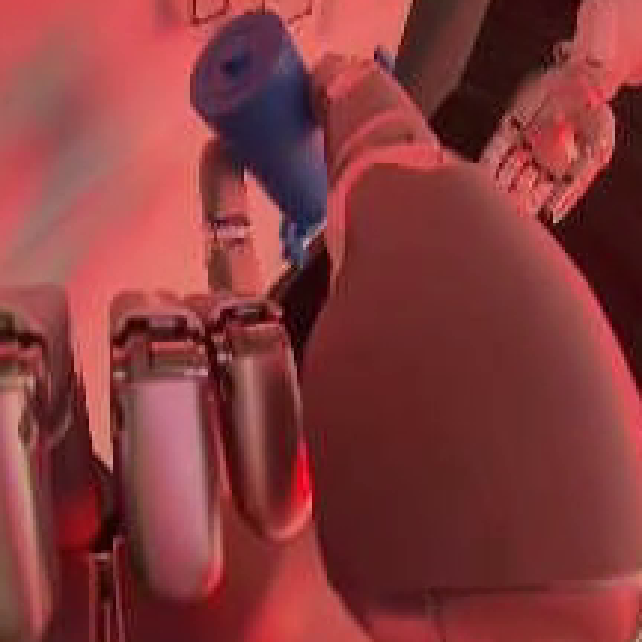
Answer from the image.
1. Compute the norm of the vector from point (x=346, y=34) to point (x=132, y=224). Use cm.
17.6
2. Compute the norm of the vector from point (x=387, y=1) to point (x=153, y=266). Use cm.
23.7
3. Compute the norm of the vector from point (x=123, y=54) to point (x=521, y=13). Use cm.
201.5
4. ok so point (x=387, y=1) and point (x=81, y=126), which one is further away from the camera in this shot
point (x=387, y=1)
5. Depth of point (x=132, y=224) from the viewer? Use cm.
18.2
